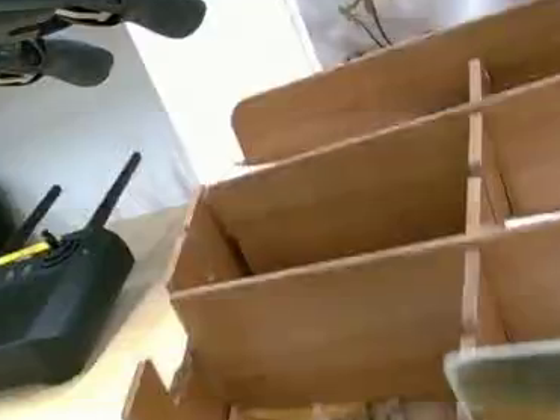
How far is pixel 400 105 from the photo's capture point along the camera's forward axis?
0.748 feet

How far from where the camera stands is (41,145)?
2.368 feet

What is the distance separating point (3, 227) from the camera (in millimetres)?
774

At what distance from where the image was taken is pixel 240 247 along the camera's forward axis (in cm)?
24.3

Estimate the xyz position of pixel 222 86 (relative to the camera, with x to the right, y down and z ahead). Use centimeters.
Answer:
(-4.2, -8.7, 47.5)

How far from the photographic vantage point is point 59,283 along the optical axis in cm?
45.4

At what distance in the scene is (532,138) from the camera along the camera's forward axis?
0.633 ft

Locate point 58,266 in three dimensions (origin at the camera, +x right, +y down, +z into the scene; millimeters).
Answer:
(-167, 43, 476)

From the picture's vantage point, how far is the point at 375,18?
834 mm

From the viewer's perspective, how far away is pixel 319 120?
23.8 centimetres

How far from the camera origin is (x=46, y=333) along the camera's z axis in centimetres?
41.1

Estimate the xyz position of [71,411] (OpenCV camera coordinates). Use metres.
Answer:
(-0.128, 0.124, 0.383)
